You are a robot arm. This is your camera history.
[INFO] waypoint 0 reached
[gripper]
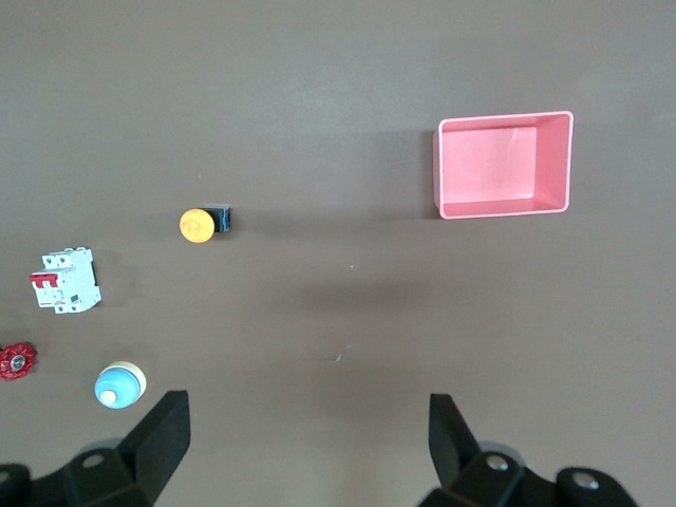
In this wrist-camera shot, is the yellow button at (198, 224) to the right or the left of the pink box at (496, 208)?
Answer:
Left.
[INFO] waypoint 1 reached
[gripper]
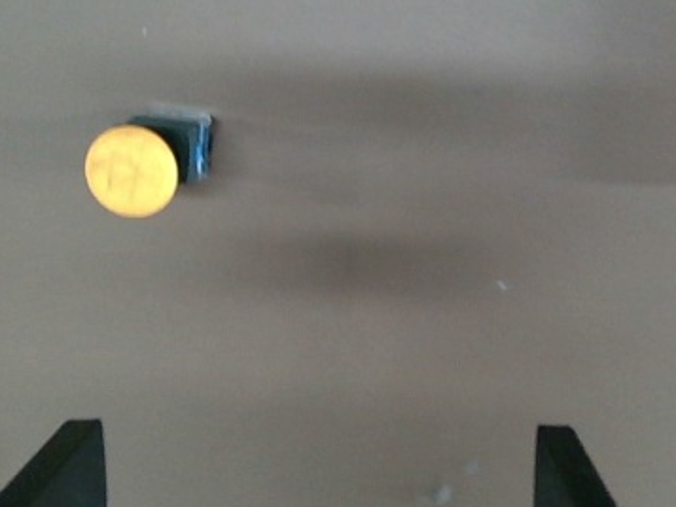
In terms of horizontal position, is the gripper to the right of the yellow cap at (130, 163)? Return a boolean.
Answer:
True
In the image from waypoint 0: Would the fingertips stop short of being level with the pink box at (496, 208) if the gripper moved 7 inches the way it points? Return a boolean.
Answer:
True
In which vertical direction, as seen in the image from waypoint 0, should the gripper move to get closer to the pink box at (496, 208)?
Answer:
Up.
